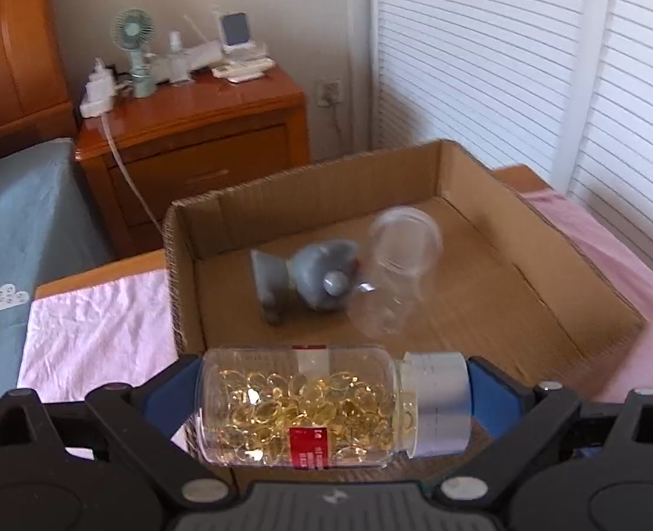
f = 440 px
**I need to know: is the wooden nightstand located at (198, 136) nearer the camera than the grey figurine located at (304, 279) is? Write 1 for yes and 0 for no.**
0

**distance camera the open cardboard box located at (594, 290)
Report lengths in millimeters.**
Close to 244 mm.

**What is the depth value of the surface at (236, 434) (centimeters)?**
About 11.8 cm.

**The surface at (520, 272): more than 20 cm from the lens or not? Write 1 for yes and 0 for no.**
1

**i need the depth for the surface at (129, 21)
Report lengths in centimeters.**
Approximately 79.3 cm.

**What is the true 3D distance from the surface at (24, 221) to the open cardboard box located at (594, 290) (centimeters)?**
Around 76.5 cm.

